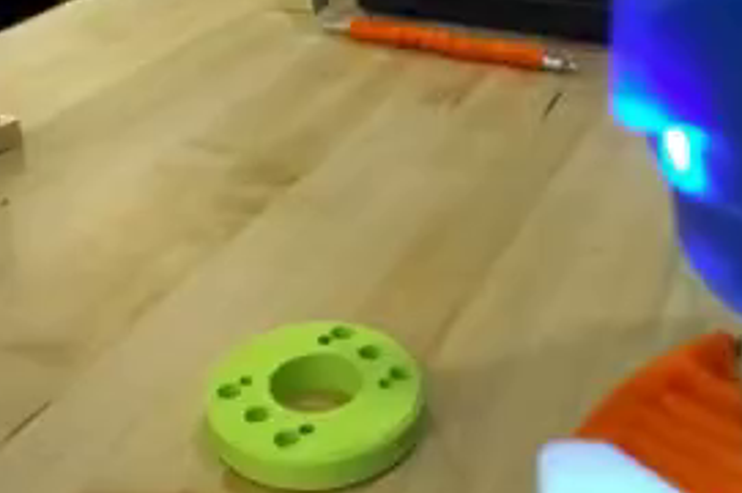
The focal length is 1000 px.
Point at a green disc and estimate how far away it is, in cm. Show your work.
Location: (318, 384)
Edge pixels: (209, 405), (423, 405)
Size in pixels = 423 - 209 = 214 px
Real size ≈ 8.3 cm
Distance = focal length · real size / size in pixels = 1000 · 8.3 / 214 = 38.8 cm
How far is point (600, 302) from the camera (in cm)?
49.1
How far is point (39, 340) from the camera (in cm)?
45.0
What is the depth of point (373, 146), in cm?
62.0
